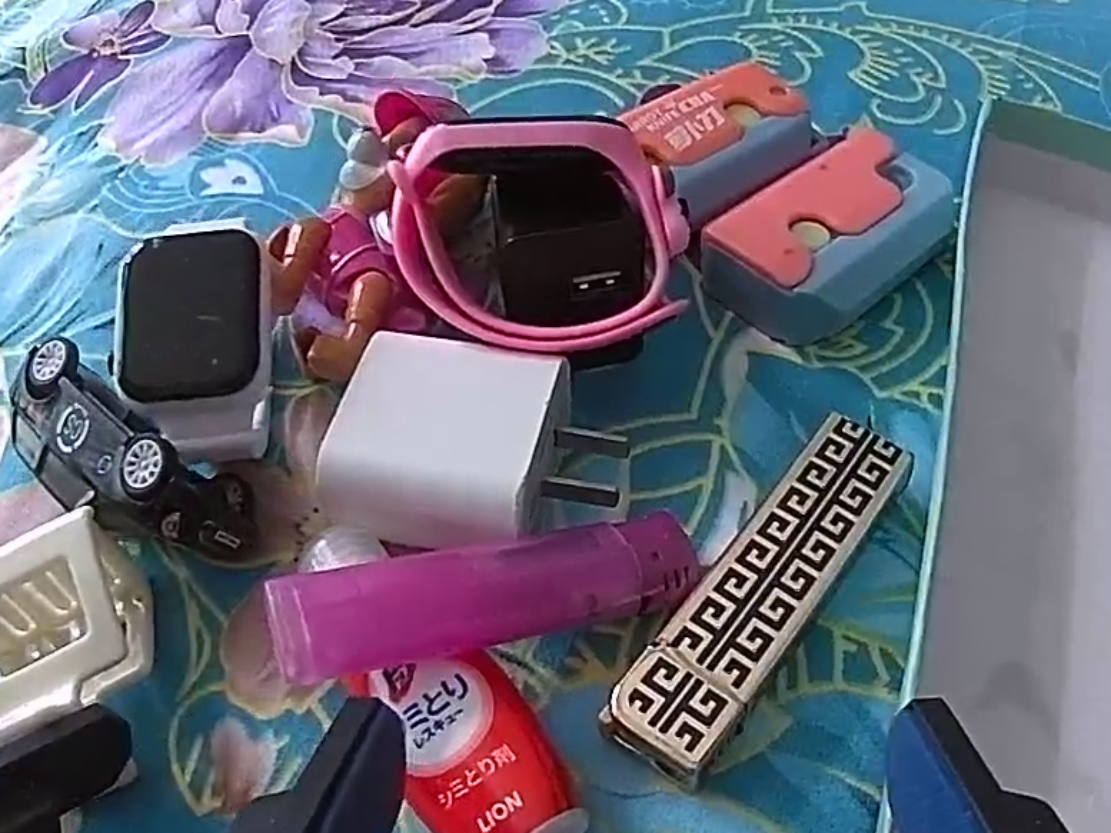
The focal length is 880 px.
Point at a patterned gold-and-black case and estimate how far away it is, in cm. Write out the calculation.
Location: (765, 599)
Opposite edges: (713, 562), (804, 628)
Span in the image = √((804 − 713)² + (628 − 562)²) = 112 px
Physical span ≈ 2.1 cm
Depth = focal length × physical span / span in the image = 880 × 2.1 / 112 = 16.5 cm
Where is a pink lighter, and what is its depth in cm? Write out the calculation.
Location: (486, 599)
Opposite edges: (472, 546), (490, 646)
Span in the image = √((490 − 472)² + (646 − 546)²) = 102 px
Physical span ≈ 1.8 cm
Depth = focal length × physical span / span in the image = 880 × 1.8 / 102 = 15.5 cm
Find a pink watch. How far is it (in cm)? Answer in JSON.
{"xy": [551, 249], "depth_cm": 17.8}
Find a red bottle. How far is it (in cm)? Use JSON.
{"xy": [486, 770], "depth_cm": 13.6}
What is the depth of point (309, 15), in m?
0.293
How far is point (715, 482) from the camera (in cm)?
18.8
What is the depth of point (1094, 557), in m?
0.173
